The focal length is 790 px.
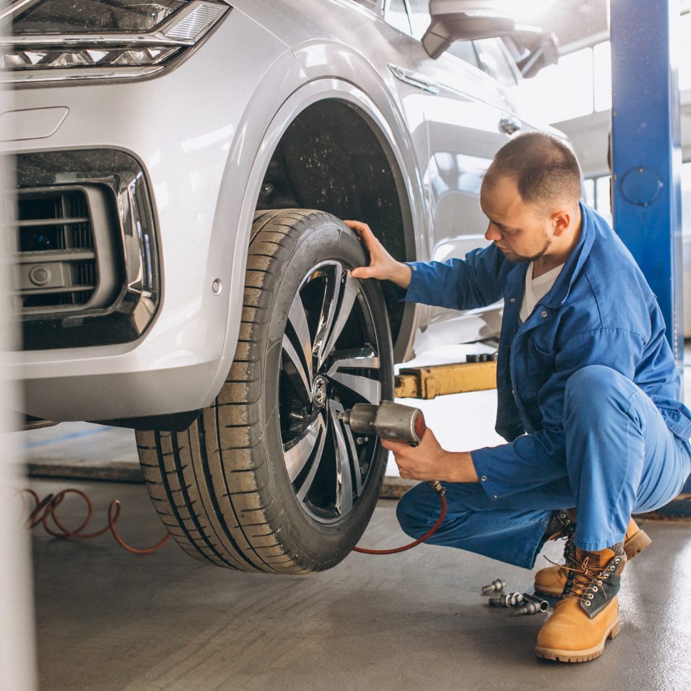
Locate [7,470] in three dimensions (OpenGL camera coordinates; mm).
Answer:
(-230, -85, -538)

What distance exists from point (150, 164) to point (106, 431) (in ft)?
10.2

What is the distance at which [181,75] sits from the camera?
3.89 feet

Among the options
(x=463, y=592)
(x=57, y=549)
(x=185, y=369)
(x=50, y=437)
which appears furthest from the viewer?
(x=50, y=437)

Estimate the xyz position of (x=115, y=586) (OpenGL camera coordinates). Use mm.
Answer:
(-530, -557, -1824)

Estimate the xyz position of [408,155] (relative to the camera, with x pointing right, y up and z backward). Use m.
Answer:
(0.16, 0.49, -2.03)

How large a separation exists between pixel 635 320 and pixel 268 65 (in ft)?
2.82

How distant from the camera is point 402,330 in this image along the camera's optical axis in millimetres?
2074

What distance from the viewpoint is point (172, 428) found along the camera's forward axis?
4.35 feet

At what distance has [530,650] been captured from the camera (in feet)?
4.79

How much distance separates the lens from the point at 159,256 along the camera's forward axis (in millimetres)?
1150

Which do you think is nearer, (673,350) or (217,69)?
(217,69)

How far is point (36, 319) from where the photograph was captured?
1137 millimetres

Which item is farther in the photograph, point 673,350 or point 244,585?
point 673,350

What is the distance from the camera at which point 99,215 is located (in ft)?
3.71

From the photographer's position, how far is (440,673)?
1346 millimetres

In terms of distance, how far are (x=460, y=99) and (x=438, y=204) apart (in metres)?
0.45

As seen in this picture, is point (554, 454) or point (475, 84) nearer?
point (554, 454)

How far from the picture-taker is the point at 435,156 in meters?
2.19

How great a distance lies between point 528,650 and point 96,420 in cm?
89

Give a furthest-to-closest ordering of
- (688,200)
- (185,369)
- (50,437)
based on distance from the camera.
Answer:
(688,200), (50,437), (185,369)

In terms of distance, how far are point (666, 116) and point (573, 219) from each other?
0.71 m

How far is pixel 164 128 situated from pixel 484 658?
105 centimetres
